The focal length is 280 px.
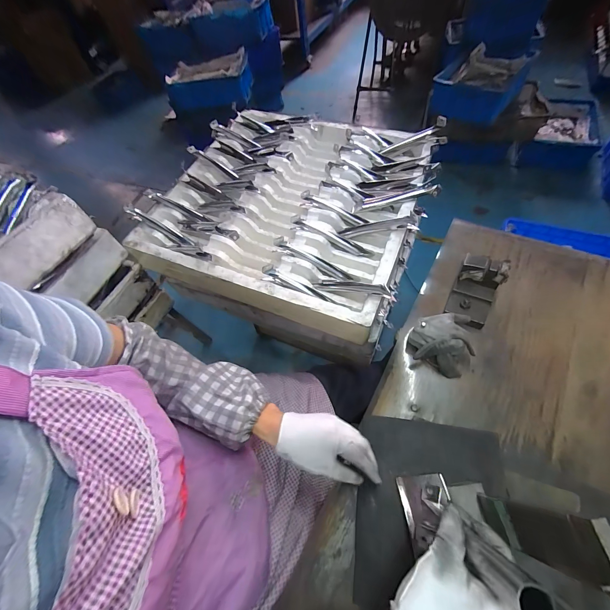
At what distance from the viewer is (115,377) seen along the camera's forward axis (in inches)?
10.44

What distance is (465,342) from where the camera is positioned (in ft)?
1.372

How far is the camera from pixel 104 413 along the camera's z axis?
0.241 m

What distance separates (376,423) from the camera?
426mm

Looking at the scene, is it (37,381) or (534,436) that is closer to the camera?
(37,381)

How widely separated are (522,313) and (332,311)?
1.044ft

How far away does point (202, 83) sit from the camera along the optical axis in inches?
75.15

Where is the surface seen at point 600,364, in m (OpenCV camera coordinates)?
(0.434, 0.088, 0.419)

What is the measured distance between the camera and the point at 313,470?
0.346m

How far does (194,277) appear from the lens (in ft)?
1.954

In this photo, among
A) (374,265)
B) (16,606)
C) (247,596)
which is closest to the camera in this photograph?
(16,606)

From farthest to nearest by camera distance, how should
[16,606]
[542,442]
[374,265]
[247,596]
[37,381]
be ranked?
1. [374,265]
2. [542,442]
3. [247,596]
4. [37,381]
5. [16,606]

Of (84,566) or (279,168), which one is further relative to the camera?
(279,168)

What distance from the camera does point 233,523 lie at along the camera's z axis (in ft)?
1.173

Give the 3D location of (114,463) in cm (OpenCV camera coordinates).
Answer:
(-15.0, 12.5, 22.5)

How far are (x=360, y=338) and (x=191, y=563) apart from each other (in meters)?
0.373

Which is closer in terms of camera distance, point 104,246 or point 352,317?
point 352,317

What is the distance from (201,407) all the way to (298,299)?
233 millimetres

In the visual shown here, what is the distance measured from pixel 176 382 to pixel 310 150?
0.684 m

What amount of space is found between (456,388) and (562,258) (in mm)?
338

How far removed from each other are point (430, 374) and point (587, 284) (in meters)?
0.324

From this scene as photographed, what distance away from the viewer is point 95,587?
180 mm

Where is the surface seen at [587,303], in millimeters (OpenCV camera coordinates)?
(470, -2, 475)
